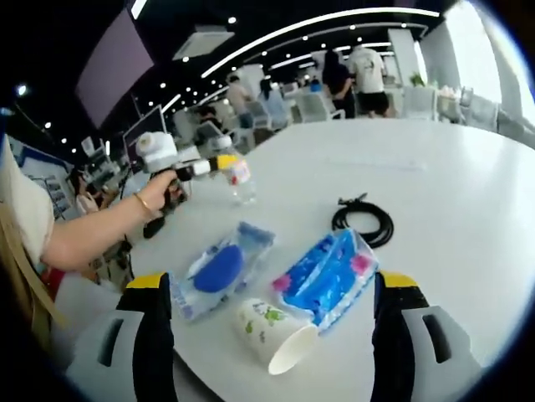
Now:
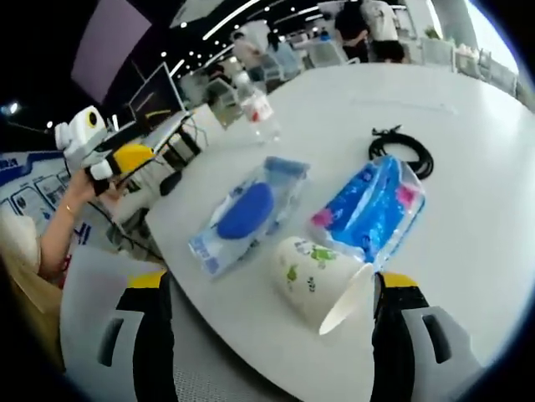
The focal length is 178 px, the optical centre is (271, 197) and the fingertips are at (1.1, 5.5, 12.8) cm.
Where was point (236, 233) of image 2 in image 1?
[209, 288]
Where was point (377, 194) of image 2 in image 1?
[330, 265]
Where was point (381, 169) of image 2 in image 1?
[337, 242]
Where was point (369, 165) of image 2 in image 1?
[329, 236]
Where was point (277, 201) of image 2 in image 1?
[245, 264]
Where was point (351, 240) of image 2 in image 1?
[302, 304]
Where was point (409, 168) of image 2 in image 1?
[363, 241]
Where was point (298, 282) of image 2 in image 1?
[253, 334]
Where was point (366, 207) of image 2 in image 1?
[318, 276]
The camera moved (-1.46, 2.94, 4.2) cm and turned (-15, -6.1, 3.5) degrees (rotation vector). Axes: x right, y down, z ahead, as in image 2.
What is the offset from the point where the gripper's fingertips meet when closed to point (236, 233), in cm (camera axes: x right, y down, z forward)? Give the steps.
Same point in image 1: (209, 288)
Lens distortion: too large to triangulate
Depth ≈ 24.6 cm
Right of the camera ≈ -5.0 cm
Down from the camera ≈ 5.1 cm
Offset = (right, down, depth) − fingertips = (-5.0, 5.1, 24.6) − (1.1, 5.5, 12.8) = (-6.1, -0.4, 11.8) cm
Between the fingers? no
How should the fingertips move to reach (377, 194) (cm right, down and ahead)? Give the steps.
Same point in image 1: (330, 265)
Lens distortion: too large to triangulate
Depth ≈ 16.8 cm
Right of the camera ≈ 11.5 cm
Down from the camera ≈ -0.3 cm
Offset = (right, down, depth) − fingertips = (11.5, -0.3, 16.8) − (1.1, 5.5, 12.8) = (10.4, -5.8, 4.0) cm
Between the fingers? no
